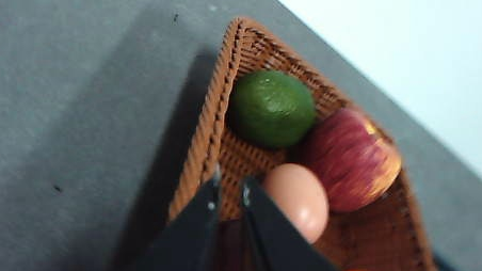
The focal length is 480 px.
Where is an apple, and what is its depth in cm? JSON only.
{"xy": [355, 162], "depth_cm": 35.7}
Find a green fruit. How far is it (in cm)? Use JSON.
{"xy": [272, 113], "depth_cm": 35.2}
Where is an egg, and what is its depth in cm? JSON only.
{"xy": [293, 188], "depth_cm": 31.1}
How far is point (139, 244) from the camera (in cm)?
26.1
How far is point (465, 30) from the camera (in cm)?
73.8
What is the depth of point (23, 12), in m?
0.329
